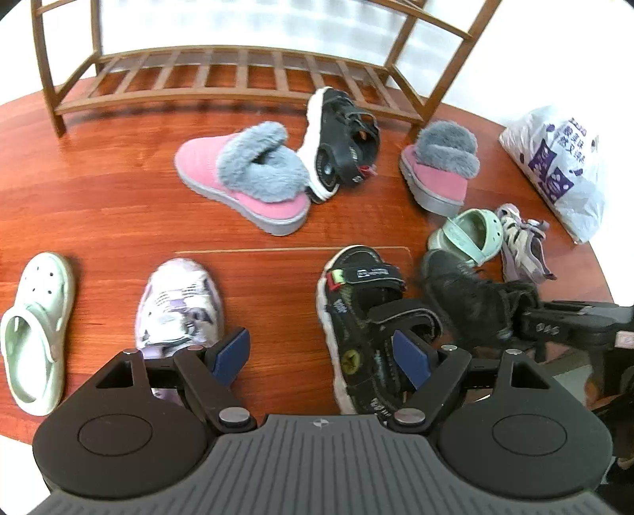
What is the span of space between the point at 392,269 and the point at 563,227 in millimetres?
674

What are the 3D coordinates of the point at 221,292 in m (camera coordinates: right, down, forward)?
(-0.108, 0.033, 0.300)

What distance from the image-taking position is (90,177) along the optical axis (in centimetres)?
31.4

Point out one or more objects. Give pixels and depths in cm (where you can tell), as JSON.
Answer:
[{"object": "black strap sandal", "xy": [369, 329], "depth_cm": 25.3}, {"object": "red wooden table", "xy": [99, 198], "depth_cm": 30.4}, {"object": "white plastic bag", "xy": [555, 163], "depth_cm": 51.9}, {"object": "lilac sneaker", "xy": [178, 305]}, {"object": "wooden shoe rack", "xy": [238, 75], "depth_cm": 42.9}]

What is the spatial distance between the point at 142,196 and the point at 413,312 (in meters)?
0.345

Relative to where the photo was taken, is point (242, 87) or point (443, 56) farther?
point (443, 56)

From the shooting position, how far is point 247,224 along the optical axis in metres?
0.350

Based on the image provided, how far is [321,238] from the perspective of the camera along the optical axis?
36.9 centimetres

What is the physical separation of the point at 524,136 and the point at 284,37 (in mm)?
641

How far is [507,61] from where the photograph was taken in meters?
0.583

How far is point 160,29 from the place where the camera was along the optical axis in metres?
0.402

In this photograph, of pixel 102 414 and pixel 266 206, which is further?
pixel 266 206

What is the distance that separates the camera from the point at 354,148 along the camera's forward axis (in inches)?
12.82

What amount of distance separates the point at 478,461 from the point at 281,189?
0.878 feet

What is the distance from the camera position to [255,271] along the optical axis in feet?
1.059

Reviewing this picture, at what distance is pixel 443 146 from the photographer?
0.353 metres

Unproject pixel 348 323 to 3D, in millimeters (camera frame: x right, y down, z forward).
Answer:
(23, 58, 273)

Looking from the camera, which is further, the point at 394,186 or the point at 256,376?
the point at 394,186
